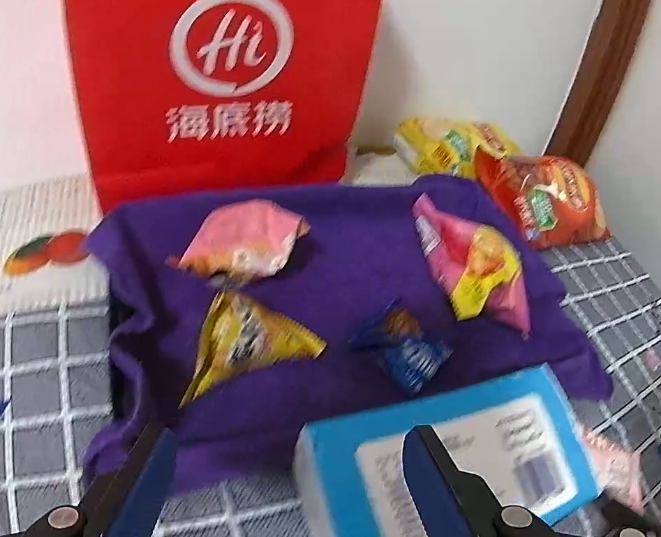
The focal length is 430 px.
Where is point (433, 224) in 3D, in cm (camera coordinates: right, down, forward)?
(8.0, -3.5, 32.4)

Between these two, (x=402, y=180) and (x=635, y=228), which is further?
(x=635, y=228)

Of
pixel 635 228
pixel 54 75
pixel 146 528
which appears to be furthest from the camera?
pixel 635 228

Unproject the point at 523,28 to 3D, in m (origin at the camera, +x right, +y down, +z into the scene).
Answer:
(0.269, -0.334, 0.479)

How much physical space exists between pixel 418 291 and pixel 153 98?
9.70 inches

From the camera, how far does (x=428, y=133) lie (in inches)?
17.81

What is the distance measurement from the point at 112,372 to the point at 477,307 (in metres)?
0.231

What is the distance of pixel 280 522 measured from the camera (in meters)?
0.195

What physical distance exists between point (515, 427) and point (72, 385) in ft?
0.846

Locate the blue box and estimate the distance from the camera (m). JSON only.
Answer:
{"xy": [495, 456], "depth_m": 0.184}

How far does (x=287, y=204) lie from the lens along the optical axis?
34.4 cm

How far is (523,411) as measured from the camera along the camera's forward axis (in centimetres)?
20.4

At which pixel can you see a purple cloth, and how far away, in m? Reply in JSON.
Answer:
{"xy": [346, 256], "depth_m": 0.343}

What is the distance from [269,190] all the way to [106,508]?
0.966ft

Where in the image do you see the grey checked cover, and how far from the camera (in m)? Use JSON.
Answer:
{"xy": [18, 368], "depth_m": 0.219}

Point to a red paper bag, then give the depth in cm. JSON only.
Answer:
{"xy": [227, 40], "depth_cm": 26.0}

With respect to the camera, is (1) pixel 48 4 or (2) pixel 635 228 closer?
(1) pixel 48 4

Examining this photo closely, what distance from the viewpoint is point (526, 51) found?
50.9 cm

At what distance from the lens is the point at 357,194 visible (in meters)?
0.366

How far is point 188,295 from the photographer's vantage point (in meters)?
0.288

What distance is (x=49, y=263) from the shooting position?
29.2 cm
